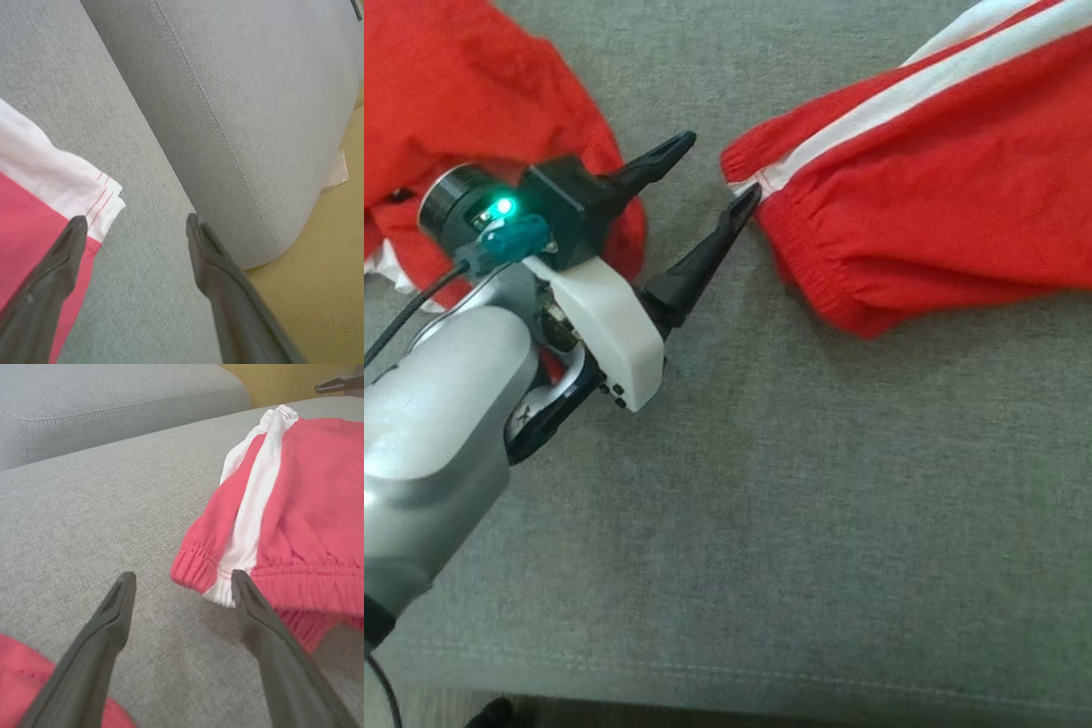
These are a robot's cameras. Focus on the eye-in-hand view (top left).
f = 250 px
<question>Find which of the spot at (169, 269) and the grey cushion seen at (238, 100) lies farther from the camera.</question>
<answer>grey cushion seen at (238, 100)</answer>
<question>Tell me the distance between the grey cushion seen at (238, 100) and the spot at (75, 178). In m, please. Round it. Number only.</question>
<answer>0.31</answer>
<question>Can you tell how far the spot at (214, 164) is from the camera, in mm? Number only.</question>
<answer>391</answer>
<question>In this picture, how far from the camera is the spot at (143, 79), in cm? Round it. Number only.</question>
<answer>37</answer>
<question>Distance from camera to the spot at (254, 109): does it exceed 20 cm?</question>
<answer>Yes</answer>
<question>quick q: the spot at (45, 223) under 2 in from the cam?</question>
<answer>No</answer>
